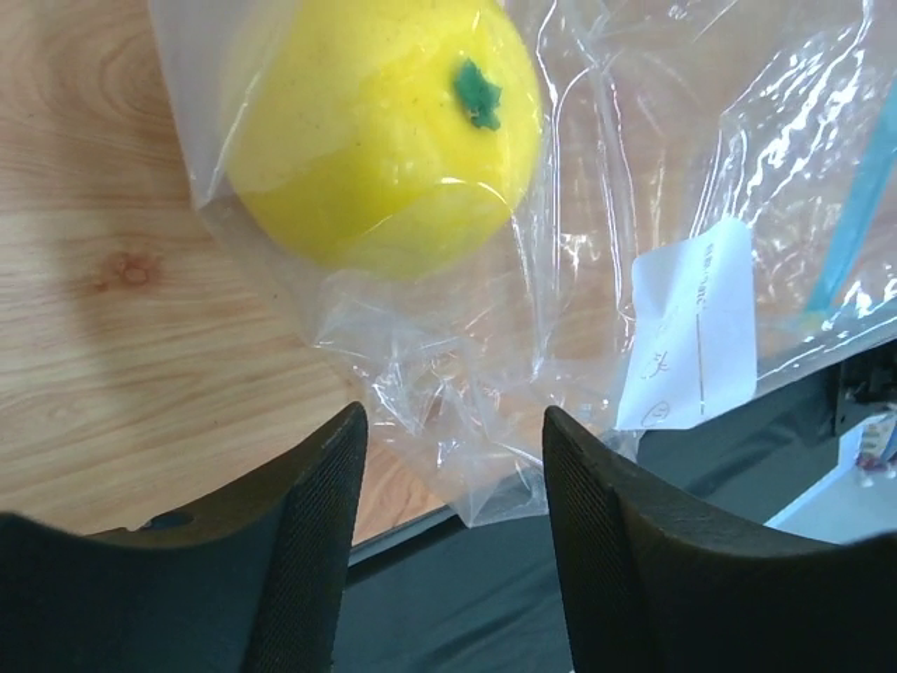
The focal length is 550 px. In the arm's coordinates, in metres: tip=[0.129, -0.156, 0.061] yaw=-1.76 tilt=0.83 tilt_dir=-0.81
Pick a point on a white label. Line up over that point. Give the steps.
White label: pixel (694, 330)
Going straight down, the gripper lands at: (372, 368)
Gap right in the image ≈ 0.059 m
Gap up in the image ≈ 0.022 m
Image right, in the arm's axes = (cos(yaw), sin(yaw)) = (cos(-1.76), sin(-1.76)) = (-0.188, -0.982)
Image up, in the arm's axes = (-sin(yaw), cos(yaw)) = (0.982, -0.188)
Move = gap right * image right + gap up * image up = 0.059 * (-0.188, -0.982) + 0.022 * (0.982, -0.188) = (0.011, -0.062) m
Goal = tip + move = (0.129, -0.156) + (0.011, -0.062) = (0.140, -0.218) m
Length of the move = sqrt(0.011^2 + (-0.062)^2) = 0.063 m
Lined up before moving (within 0.02 m)? 0.063 >= 0.02, so no
